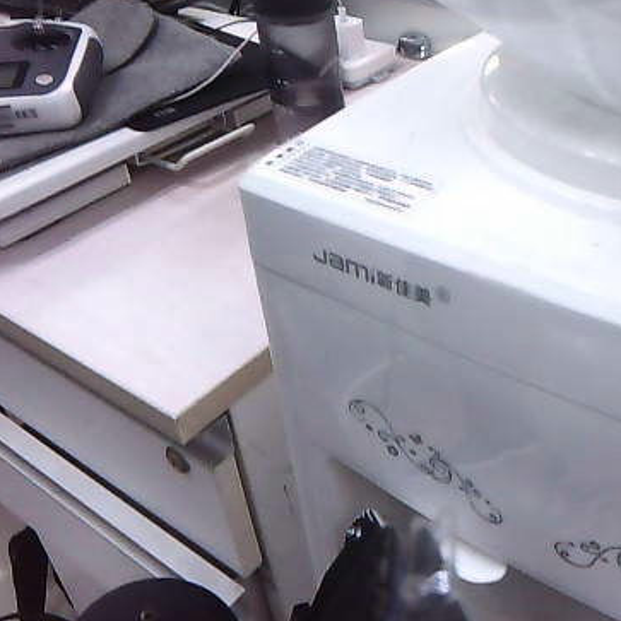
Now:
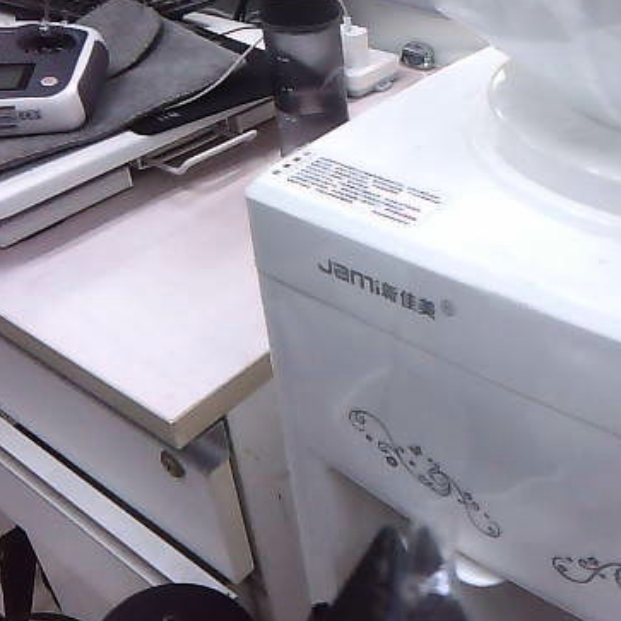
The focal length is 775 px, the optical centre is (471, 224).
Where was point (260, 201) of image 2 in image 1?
[253, 191]
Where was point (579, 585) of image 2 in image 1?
[581, 570]
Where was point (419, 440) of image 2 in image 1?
[420, 428]
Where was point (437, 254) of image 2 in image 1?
[430, 241]
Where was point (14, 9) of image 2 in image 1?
[8, 8]
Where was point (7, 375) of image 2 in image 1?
[11, 375]
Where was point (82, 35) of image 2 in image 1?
[76, 32]
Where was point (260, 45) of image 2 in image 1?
[255, 38]
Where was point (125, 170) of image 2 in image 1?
[123, 167]
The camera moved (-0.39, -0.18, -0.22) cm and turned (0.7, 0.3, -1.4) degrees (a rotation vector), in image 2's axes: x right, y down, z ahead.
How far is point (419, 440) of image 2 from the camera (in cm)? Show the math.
In image 1: (420, 428)
Lens distortion: small
With the camera's turn undone = (420, 428) rotated by (-0.7, -0.3, 1.4) degrees = (411, 437)
Shift in x = 411 - 419 = -8 px, too small to triangulate
Estimated depth: about 33.6 cm
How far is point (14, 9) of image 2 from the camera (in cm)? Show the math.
In image 1: (8, 8)
Lens distortion: small
With the camera's turn undone = (8, 8) rotated by (-0.7, -0.3, 1.4) degrees = (9, 6)
Shift in x = 9 - 14 = -5 px, too small to triangulate
Estimated depth: about 99.8 cm
